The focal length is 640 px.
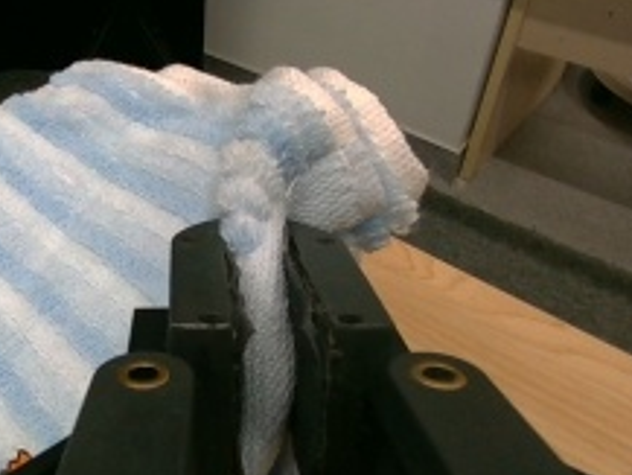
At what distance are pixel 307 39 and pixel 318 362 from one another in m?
1.469

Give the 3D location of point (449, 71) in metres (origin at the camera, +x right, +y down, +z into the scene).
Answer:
(0.262, -0.336, 1.350)

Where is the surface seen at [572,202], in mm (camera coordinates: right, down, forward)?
(525, -74, 1448)

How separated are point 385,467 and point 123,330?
0.213 ft

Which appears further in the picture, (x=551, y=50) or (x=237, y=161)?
(x=551, y=50)

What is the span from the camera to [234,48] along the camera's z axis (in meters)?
1.589

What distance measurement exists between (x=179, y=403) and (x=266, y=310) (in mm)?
29

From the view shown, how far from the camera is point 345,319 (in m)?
0.080

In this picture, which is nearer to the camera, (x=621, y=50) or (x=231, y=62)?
(x=621, y=50)

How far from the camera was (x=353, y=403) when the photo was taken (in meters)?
0.077

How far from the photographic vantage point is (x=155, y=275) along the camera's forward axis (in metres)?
0.130

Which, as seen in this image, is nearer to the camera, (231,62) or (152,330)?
(152,330)

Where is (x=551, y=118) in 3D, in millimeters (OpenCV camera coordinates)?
(571, -297, 1703)

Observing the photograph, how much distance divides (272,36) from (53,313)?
1471mm

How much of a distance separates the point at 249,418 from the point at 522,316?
1.054ft

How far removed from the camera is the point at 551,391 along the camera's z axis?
0.345 m

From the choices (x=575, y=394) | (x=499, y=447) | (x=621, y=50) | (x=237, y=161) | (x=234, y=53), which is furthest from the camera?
(x=234, y=53)

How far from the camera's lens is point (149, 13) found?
131.2 centimetres

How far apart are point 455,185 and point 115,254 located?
1.369 meters

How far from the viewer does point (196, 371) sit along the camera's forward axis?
77 mm

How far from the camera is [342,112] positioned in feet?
0.387

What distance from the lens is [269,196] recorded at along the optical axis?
10.7 centimetres

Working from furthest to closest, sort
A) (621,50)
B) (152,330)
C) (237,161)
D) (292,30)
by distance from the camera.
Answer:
(292,30) > (621,50) > (237,161) > (152,330)
